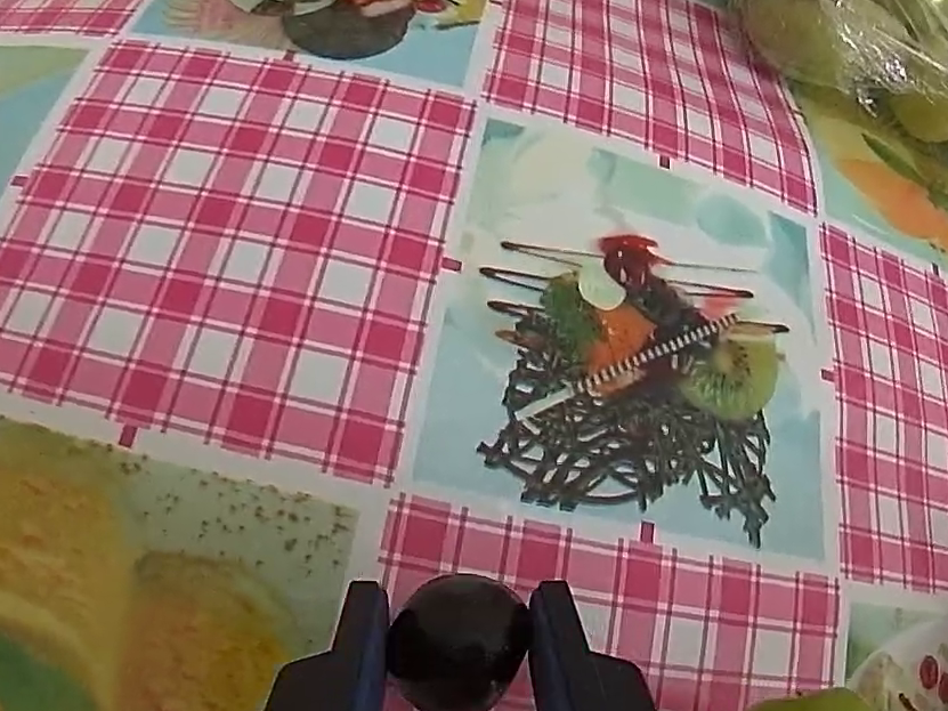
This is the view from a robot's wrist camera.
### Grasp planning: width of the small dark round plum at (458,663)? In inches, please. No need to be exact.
1 in

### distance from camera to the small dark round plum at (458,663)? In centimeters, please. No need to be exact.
11 cm

